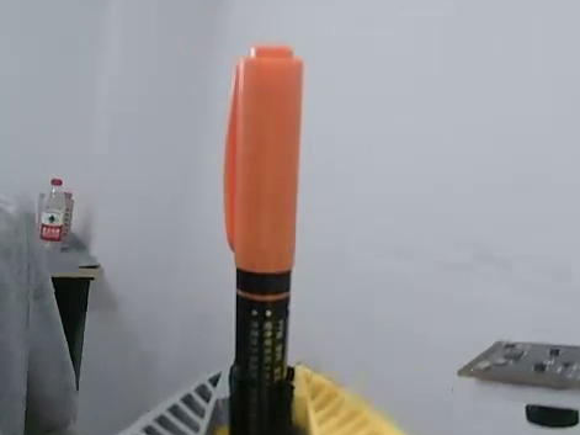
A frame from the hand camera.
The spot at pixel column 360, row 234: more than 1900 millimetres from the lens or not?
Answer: Nope.
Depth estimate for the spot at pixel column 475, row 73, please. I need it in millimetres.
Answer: 743 millimetres.
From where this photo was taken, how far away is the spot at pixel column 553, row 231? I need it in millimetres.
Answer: 661 millimetres.
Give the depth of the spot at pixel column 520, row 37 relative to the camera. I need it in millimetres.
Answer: 694 millimetres.
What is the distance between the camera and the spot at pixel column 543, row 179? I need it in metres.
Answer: 0.672 metres.
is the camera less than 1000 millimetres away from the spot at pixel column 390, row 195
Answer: Yep.
